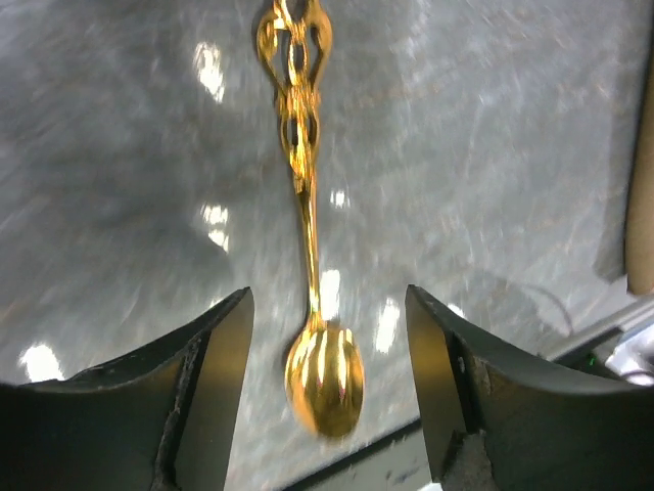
- How far back from the lens is pixel [447, 186]?
1. 20 cm 2. 14 cm
- 1. 20 cm
- Report the depth value at pixel [253, 191].
1. 28 cm 2. 14 cm
- 2. 14 cm
- Tell me if pixel [569, 450] is farther away than pixel [25, 367].
1. No 2. Yes
- 1. No
- Which lies at the greater depth: pixel [415, 173] or pixel [634, 271]?
1. pixel [415, 173] 2. pixel [634, 271]
- 2. pixel [634, 271]
